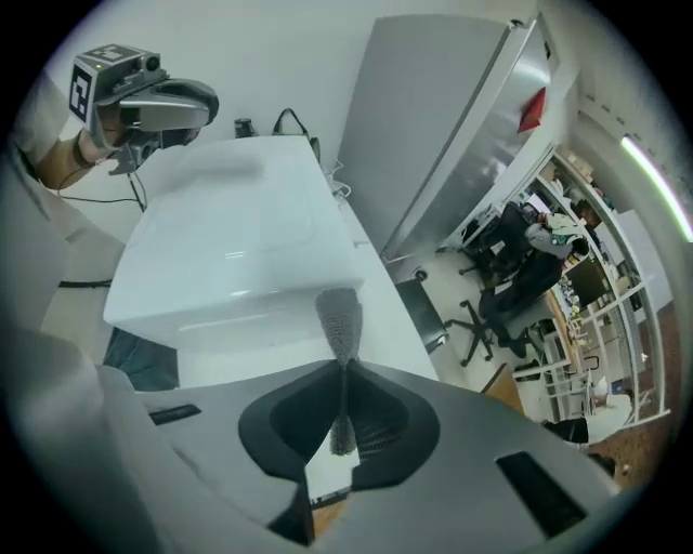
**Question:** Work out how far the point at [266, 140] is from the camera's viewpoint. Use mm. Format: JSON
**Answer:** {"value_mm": 327}

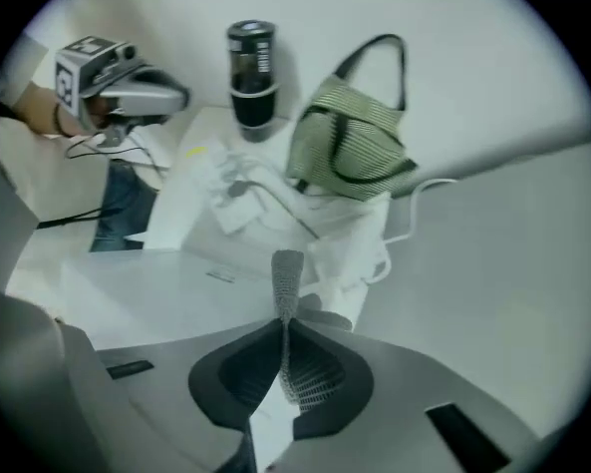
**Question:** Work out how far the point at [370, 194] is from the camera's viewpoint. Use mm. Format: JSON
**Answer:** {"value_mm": 330}

